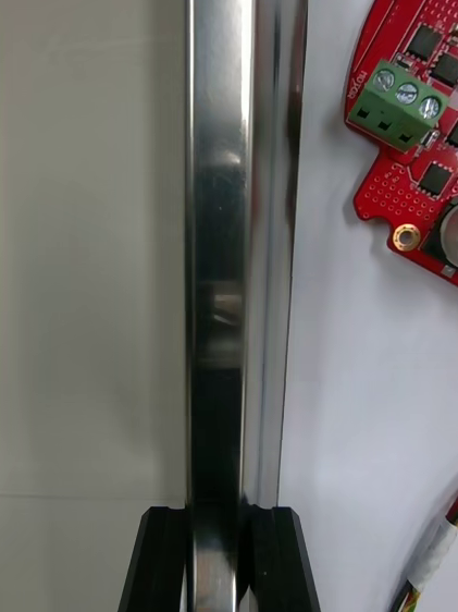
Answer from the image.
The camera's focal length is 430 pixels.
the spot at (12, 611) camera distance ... 13.1 cm
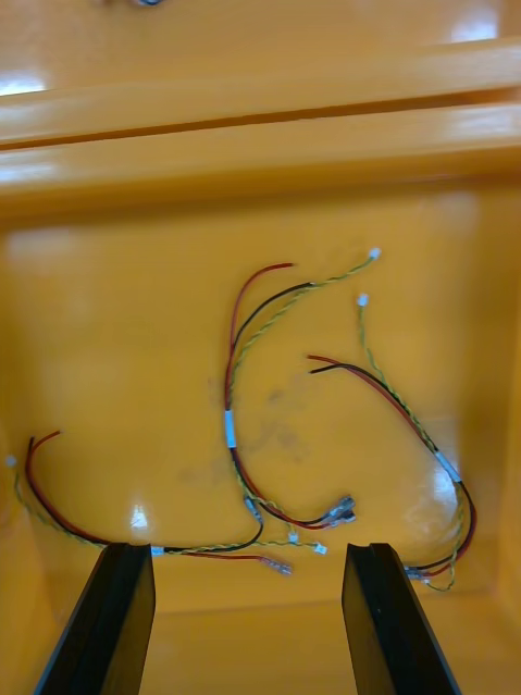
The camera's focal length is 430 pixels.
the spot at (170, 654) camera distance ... 26.7 cm
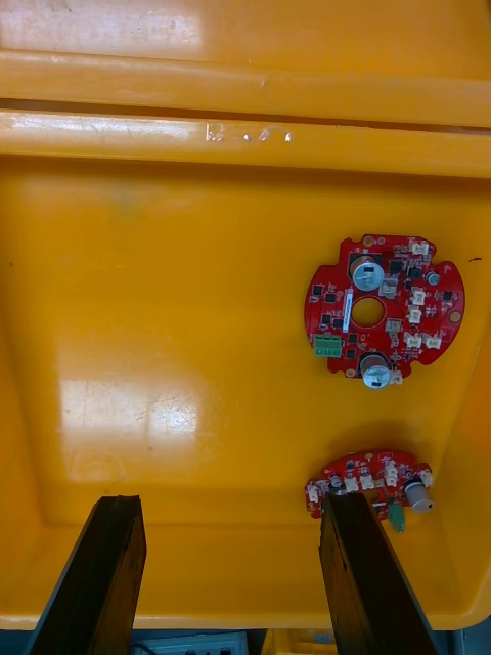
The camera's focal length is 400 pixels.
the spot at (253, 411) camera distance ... 27.4 cm
